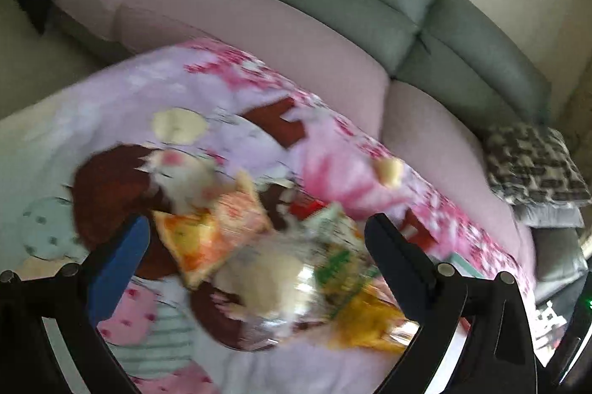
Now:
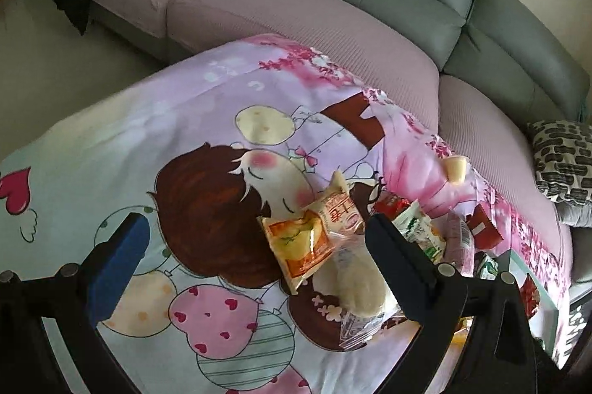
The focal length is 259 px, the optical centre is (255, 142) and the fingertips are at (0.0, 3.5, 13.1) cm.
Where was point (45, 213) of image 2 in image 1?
out of view
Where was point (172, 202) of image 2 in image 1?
[86, 196]
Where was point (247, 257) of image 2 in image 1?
[150, 251]
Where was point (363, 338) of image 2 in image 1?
[267, 339]
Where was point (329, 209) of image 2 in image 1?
[226, 207]
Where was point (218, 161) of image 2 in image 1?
[129, 159]
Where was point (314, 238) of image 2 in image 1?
[209, 235]
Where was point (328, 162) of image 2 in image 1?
[237, 162]
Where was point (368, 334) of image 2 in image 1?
[274, 336]
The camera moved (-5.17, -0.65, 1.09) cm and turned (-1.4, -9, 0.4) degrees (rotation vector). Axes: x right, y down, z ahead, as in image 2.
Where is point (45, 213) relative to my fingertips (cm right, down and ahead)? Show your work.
Match in image 1: out of view, so can't triangulate
Estimated depth ≈ 16.3 cm
Right of the camera ≈ -18.2 cm
Down from the camera ≈ 6.1 cm
Offset = (right, down, depth) - fingertips = (-18.2, 6.1, 16.3) - (0.0, 3.5, 13.1) = (-18.2, 2.6, 3.2) cm
Between the fingers? no
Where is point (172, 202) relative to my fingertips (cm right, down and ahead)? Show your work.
Match in image 1: (86, 196)
Lens distortion: too large to triangulate
Estimated depth ≈ 20.5 cm
Right of the camera ≈ -6.9 cm
Down from the camera ≈ 5.1 cm
Offset = (right, down, depth) - fingertips = (-6.9, 5.1, 20.5) - (0.0, 3.5, 13.1) = (-6.9, 1.6, 7.4) cm
Between the fingers? no
